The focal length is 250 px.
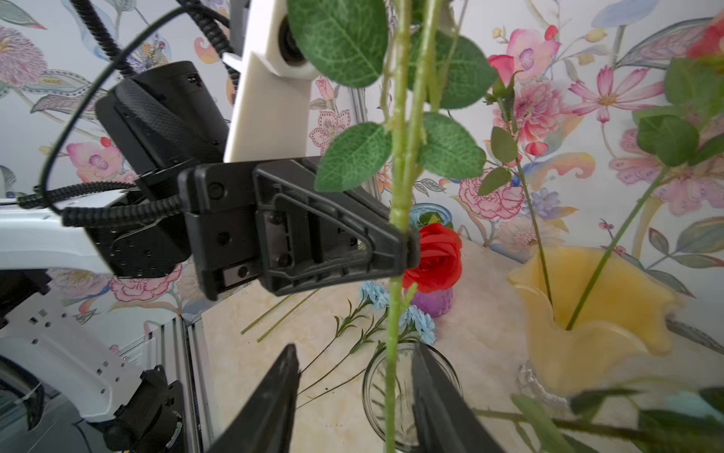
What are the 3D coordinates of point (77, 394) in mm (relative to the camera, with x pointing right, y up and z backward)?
(-372, -223, -340)

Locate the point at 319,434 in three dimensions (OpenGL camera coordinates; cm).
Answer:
(-5.7, -34.2, -42.7)

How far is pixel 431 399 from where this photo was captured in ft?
0.256

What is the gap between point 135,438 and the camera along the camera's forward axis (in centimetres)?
38.8

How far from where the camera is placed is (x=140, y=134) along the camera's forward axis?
0.159 meters

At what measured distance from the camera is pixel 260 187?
0.125m

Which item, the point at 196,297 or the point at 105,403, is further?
the point at 196,297

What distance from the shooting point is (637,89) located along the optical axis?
36.4 centimetres

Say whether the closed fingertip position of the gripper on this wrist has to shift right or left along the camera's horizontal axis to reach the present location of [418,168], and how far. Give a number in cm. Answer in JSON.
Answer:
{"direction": "right", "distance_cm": 2.3}

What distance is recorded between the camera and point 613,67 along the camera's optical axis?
1.225ft

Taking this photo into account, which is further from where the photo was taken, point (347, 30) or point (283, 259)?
point (283, 259)

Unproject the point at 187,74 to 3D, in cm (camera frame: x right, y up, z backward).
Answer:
(-11.6, 9.3, -17.7)

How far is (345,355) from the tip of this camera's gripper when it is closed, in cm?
48.9

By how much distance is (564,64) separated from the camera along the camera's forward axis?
1.360ft

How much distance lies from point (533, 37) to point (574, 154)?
0.203 meters

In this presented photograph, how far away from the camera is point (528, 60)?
1.477ft

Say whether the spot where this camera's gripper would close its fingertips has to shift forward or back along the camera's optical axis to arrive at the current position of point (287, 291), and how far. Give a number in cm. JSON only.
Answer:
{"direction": "forward", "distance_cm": 3.7}

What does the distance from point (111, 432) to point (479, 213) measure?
80.9 centimetres

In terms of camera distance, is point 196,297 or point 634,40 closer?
point 634,40

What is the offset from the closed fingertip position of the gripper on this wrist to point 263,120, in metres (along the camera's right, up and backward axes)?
(-0.049, 0.099, -0.041)

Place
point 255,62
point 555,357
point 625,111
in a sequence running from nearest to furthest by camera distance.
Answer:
point 255,62 < point 555,357 < point 625,111

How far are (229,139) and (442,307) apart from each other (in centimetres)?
53.3

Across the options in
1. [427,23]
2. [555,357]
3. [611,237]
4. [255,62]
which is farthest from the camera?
[611,237]

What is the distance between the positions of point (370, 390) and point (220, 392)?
0.322 m

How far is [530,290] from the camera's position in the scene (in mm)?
303

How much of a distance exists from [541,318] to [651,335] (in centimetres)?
8.7

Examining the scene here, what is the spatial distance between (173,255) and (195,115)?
101 mm
